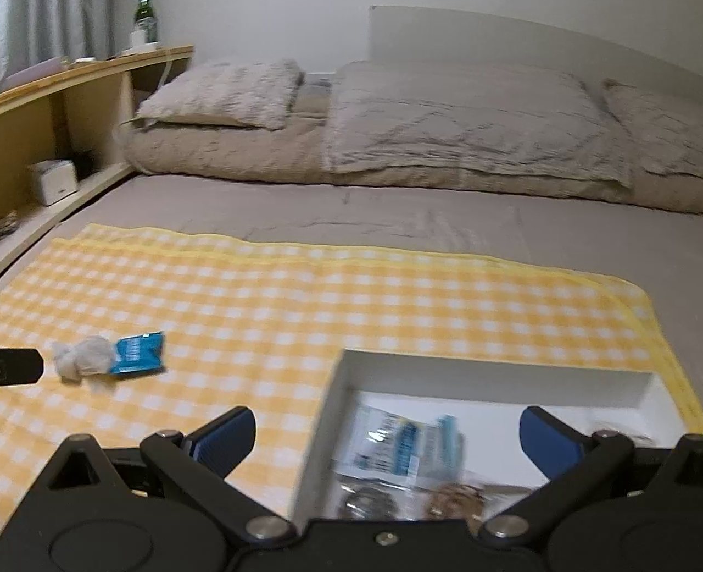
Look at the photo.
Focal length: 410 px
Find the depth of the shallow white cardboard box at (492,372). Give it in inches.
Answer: ~13.6 inches
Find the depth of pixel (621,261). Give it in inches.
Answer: ~22.8 inches
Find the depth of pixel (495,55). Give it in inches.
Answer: ~39.0 inches
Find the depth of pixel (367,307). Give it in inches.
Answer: ~19.4 inches
